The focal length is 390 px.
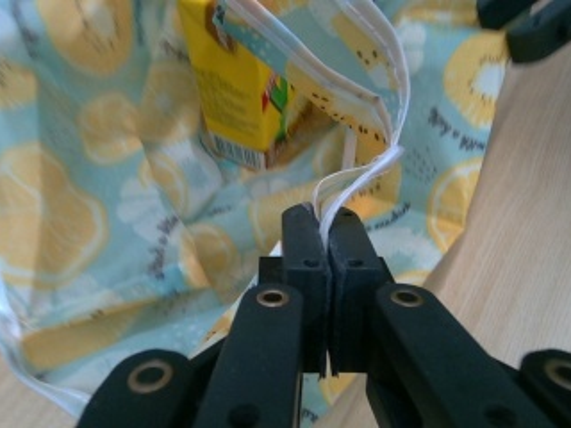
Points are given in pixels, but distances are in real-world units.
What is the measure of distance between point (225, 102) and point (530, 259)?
0.614 feet

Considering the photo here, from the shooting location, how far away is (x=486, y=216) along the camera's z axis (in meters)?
0.230

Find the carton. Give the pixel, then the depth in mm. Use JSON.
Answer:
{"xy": [243, 98], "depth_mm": 188}

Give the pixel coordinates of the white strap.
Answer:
[361, 175]

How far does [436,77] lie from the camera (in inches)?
6.94

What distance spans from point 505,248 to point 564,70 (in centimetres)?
16.6

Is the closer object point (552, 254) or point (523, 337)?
point (523, 337)

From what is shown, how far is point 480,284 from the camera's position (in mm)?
210

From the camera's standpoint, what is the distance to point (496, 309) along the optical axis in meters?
0.204

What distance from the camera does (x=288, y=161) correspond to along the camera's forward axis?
233 millimetres

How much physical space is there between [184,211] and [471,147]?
0.147 metres

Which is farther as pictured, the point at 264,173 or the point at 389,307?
the point at 264,173

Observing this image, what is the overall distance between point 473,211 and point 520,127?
0.079 metres

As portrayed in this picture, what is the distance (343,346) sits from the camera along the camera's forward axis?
8.2cm

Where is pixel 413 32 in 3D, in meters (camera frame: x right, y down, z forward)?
(0.059, -0.084, 0.181)

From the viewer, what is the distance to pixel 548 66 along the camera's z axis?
0.954 ft

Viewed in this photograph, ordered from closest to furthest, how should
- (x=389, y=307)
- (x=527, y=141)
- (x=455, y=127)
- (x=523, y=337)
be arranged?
1. (x=389, y=307)
2. (x=455, y=127)
3. (x=523, y=337)
4. (x=527, y=141)

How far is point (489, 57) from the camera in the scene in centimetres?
17.3

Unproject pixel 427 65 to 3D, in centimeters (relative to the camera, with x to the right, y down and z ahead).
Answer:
(6.5, -6.8, 17.8)
